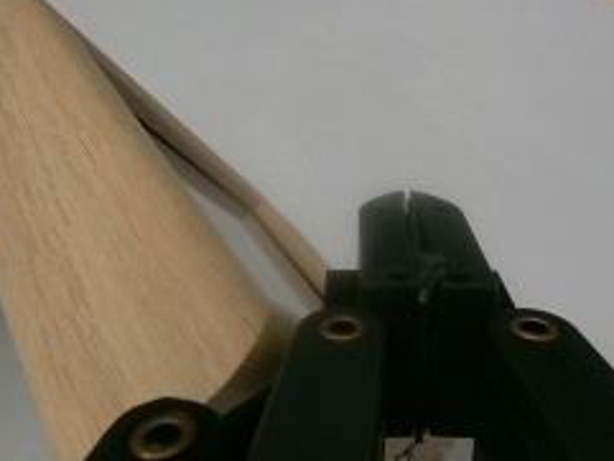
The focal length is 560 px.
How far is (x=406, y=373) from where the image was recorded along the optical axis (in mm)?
79

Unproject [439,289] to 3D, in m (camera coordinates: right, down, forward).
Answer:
(0.018, 0.008, 0.076)

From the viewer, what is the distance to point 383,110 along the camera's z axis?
0.27 metres

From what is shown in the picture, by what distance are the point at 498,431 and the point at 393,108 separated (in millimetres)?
221

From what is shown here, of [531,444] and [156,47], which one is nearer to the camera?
[531,444]

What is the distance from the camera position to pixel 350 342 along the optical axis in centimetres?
6.8

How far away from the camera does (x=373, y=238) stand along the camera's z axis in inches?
3.55

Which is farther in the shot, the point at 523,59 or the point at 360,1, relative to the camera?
the point at 360,1

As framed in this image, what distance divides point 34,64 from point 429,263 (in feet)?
0.30

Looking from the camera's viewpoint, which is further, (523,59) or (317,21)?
(317,21)

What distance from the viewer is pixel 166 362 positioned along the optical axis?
0.235 feet

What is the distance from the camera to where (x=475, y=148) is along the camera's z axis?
0.25m

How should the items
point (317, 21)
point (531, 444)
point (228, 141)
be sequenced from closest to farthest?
point (531, 444), point (228, 141), point (317, 21)

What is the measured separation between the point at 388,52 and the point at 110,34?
0.566 ft

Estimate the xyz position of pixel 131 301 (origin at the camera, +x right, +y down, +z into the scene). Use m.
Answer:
(-0.023, 0.010, 0.076)

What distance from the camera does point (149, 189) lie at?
8.5cm

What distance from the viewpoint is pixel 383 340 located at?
2.69 inches

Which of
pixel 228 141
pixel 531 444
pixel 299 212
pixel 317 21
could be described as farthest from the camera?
pixel 317 21

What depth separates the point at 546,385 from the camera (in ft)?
0.19

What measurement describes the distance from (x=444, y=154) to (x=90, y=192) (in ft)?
0.63

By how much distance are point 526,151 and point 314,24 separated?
156 millimetres

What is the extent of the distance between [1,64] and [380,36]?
0.23 metres

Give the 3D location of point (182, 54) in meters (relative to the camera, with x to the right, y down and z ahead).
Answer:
(-0.072, -0.102, 0.324)
